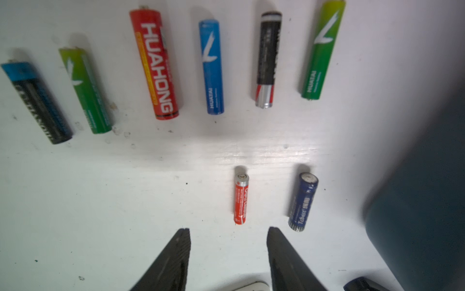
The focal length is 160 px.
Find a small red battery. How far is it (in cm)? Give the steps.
Pixel: (146, 18)
Edge pixels: (143, 66), (167, 59)
Apparent size = sqrt((167 - 143)^2 + (66 - 59)^2) = 25 px
Real size ≈ 1.2 cm
Distance from the camera = focal length * real size / apparent size = 160 * 1.2 / 25 = 7.7 cm
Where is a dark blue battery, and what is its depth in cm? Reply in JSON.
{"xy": [209, 26], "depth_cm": 7.6}
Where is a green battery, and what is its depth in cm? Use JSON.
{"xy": [75, 58], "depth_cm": 8.0}
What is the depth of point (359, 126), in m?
0.11
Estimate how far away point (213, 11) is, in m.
0.08
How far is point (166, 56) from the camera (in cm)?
8.1
